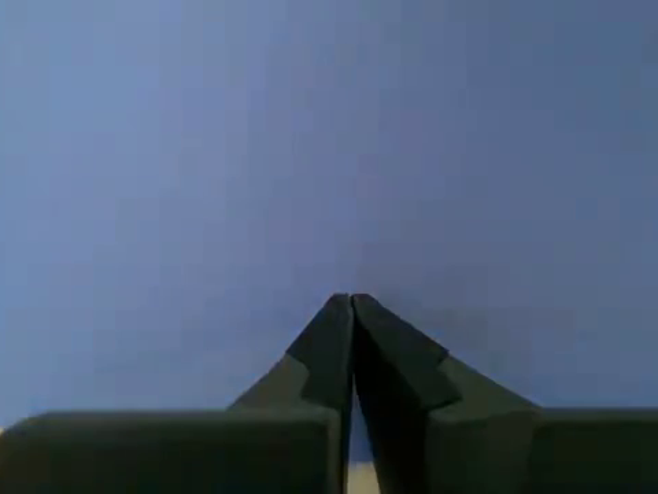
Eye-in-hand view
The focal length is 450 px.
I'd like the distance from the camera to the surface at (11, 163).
5 inches.
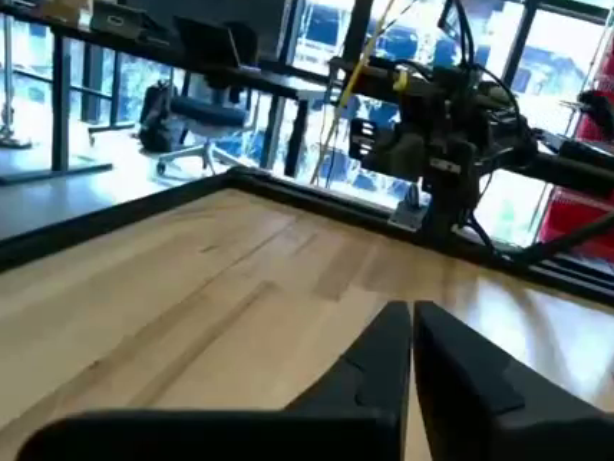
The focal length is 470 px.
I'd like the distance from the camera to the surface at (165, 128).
142 inches.
